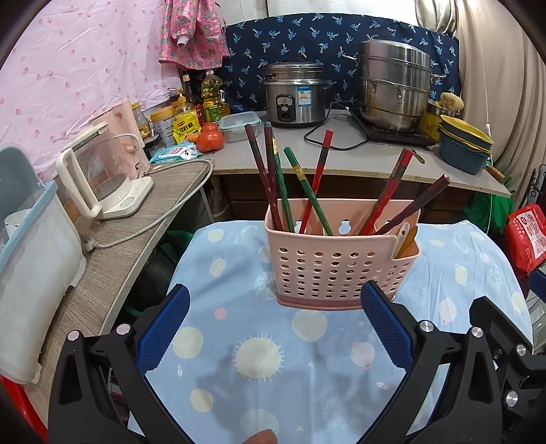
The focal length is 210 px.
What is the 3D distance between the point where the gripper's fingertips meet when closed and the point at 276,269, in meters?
0.122

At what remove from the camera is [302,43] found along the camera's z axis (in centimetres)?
69.5

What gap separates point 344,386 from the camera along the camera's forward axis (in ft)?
0.628

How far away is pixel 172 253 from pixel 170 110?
1.715 feet

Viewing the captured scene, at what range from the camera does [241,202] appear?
0.784 metres

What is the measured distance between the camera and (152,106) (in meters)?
0.725

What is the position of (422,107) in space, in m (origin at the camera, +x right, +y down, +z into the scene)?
(0.522, -0.400, 0.514)

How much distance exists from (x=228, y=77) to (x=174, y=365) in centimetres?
116.5

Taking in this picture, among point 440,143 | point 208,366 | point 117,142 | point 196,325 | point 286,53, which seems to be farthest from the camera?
point 286,53

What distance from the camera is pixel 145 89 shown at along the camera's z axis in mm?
653

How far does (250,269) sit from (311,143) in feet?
1.537

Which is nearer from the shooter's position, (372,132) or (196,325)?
(196,325)

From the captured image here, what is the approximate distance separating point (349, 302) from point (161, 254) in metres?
0.501

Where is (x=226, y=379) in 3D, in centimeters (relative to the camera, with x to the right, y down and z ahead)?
(-6.2, 20.7, 21.3)

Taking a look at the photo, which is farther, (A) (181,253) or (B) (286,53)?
(B) (286,53)

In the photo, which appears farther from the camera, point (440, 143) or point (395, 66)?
point (440, 143)

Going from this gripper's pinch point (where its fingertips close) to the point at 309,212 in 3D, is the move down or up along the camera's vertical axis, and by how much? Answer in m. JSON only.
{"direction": "up", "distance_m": 0.045}

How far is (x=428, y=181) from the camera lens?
1.515 feet

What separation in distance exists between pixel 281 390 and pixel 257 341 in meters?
0.079

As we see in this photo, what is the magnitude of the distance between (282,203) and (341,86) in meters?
0.935

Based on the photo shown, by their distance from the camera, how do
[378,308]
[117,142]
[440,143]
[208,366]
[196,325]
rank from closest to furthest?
[378,308] → [208,366] → [196,325] → [117,142] → [440,143]

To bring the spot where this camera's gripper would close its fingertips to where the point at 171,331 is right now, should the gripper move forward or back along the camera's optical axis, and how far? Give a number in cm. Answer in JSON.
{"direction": "back", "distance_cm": 4.7}

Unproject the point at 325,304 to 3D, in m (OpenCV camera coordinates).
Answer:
(0.074, 0.118, 0.276)

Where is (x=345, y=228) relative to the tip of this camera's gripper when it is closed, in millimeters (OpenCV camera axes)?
(94, -26, 133)

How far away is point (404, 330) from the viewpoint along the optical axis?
6.3 cm

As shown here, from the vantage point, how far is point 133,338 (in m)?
0.060

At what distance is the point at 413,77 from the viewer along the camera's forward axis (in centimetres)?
42.9
